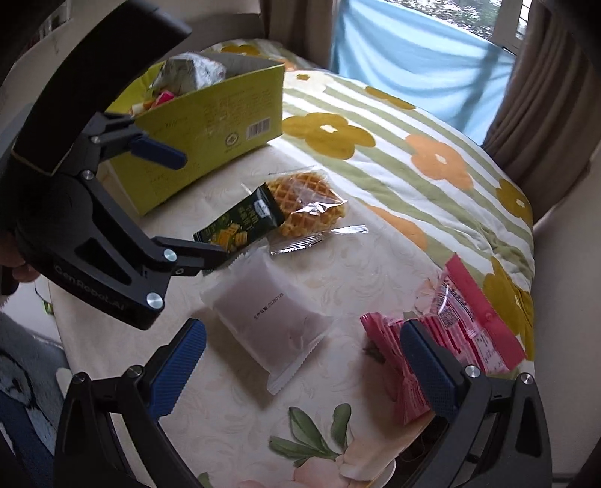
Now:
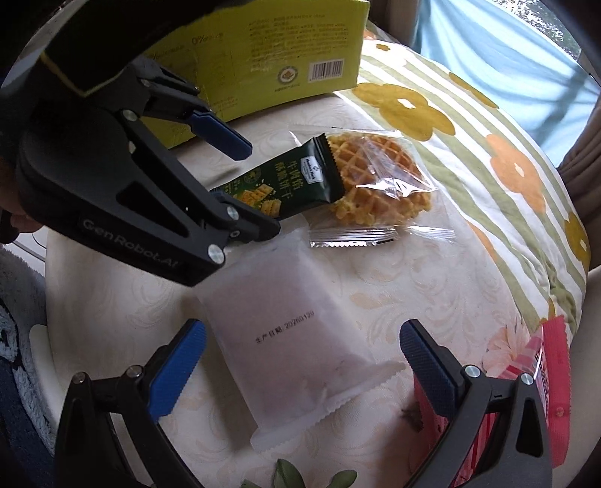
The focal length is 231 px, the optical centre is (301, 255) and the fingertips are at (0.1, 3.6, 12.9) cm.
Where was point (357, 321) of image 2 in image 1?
[312, 296]
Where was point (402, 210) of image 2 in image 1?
[324, 221]
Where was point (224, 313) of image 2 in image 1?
[229, 305]
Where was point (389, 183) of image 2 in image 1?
[311, 206]
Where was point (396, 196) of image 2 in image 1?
[317, 213]
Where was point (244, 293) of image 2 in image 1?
[239, 290]
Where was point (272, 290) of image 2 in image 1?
[255, 284]
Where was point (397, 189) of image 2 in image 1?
[317, 209]
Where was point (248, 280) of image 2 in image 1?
[239, 282]
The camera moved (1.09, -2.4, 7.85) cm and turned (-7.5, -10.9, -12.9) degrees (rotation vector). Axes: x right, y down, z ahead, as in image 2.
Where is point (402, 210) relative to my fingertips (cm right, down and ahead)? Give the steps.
Match in image 1: (324, 221)
Lens distortion: too large to triangulate
Depth by eye ≈ 14.5 cm
Right of the camera ≈ 6.9 cm
Down from the camera ≈ -3.1 cm
From the fingertips = (right, down, depth) - fingertips = (6.9, -3.1, 14.5) - (0.1, 3.6, 12.9) = (6.8, -6.7, 1.6) cm
Between the fingers? no
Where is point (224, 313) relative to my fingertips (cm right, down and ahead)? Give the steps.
Match in image 1: (229, 305)
Lens distortion: small
With the camera's turn undone = (229, 305) rotated by (7.5, 10.9, 12.9) degrees = (270, 261)
Shift in y = 261 - 313 = -52 px
Pixels from centre = 261 - 255 = 6 px
Depth = (focal length * move down - pixels from centre * move ahead) / shift = (231 * (-2.4) - 6 * 7.85) / (-52) = (-554.4 - 47.1) / (-52) = -601.5 / (-52) = 11.6 cm
Right of the camera ≈ -4.1 cm
Down from the camera ≈ 3.1 cm
From the fingertips = (right, down, depth) - fingertips = (-4.1, 3.1, 11.6) - (0.1, 3.6, 12.9) = (-4.2, -0.5, -1.3) cm
Between the fingers? maybe
